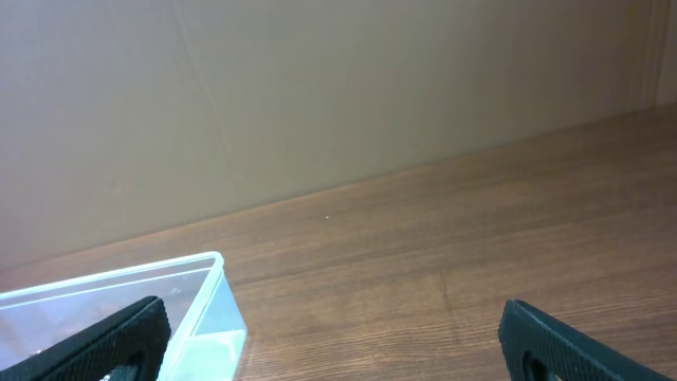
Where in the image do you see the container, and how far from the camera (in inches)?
column 217, row 280, 9.4 in

